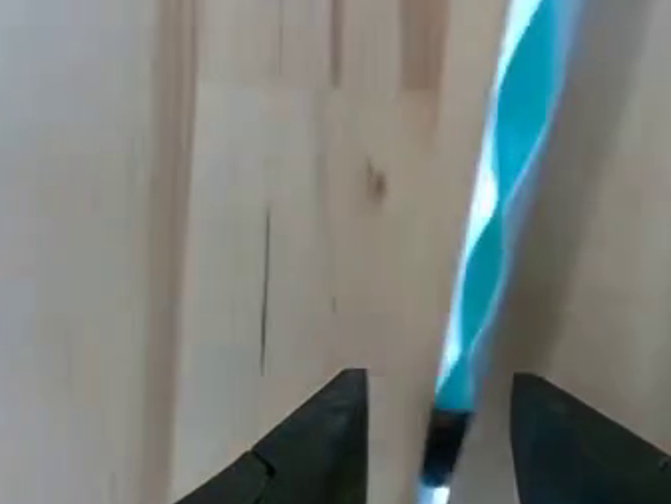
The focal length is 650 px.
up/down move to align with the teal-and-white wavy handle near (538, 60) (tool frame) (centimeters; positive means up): 5.5
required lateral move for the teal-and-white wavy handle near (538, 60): right
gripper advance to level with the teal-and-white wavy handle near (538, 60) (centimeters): 1.0
